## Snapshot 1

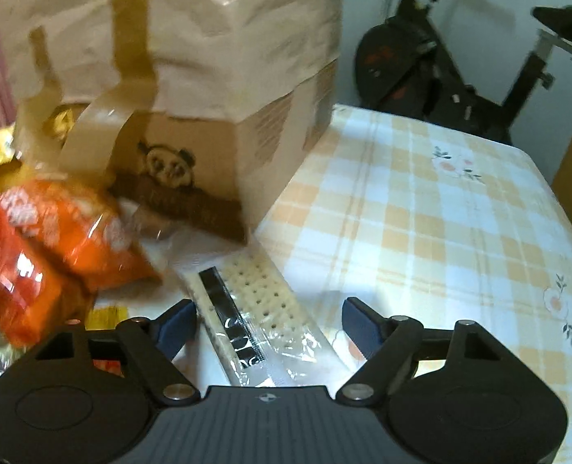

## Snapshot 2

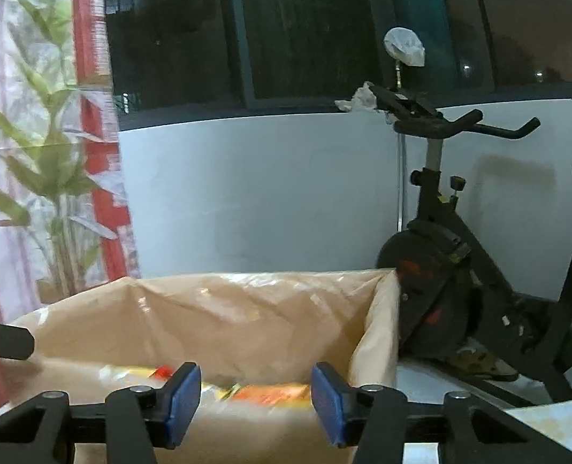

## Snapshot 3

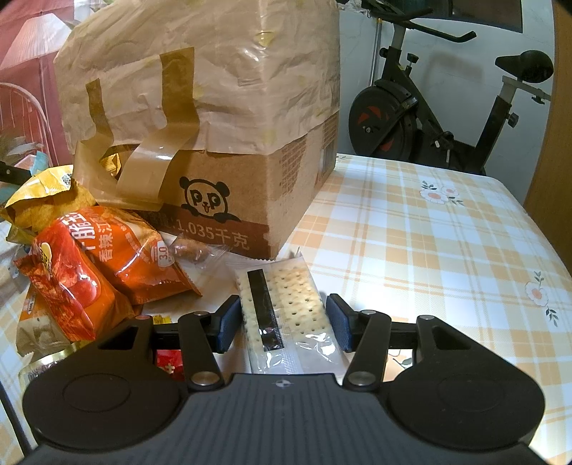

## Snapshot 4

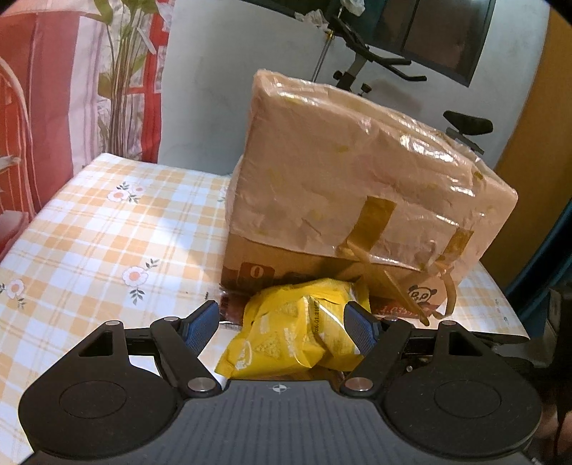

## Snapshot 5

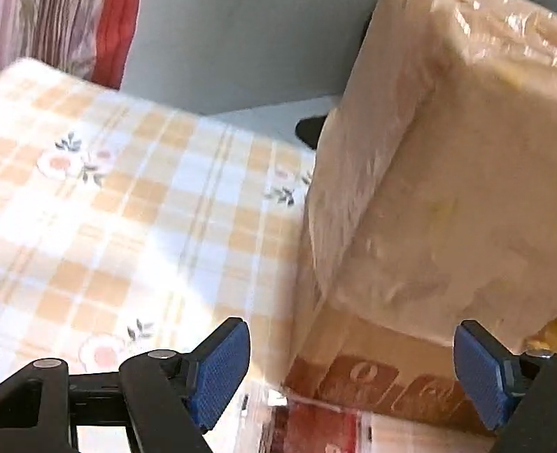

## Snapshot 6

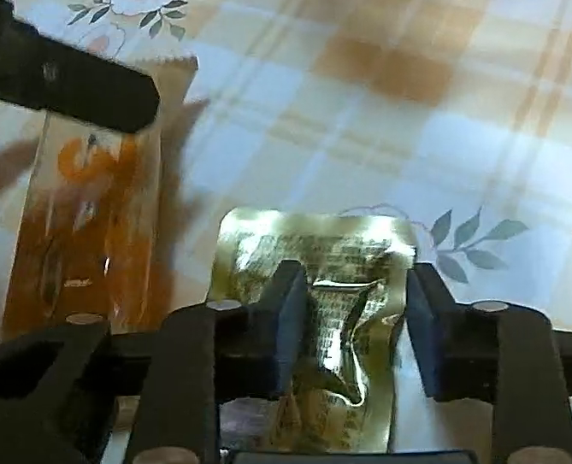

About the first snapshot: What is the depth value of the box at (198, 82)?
Roughly 4.9 inches.
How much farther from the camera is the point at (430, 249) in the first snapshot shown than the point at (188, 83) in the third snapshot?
2.4 inches.
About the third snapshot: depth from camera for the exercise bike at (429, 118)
Roughly 36.3 inches.
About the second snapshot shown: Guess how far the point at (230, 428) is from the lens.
Roughly 5.6 inches.
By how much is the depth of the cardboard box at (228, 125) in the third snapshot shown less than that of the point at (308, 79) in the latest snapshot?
3.0 inches.
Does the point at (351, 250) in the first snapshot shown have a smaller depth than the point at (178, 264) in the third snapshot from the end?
Yes.
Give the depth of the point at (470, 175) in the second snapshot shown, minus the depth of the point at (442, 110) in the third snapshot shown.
12.7 inches.
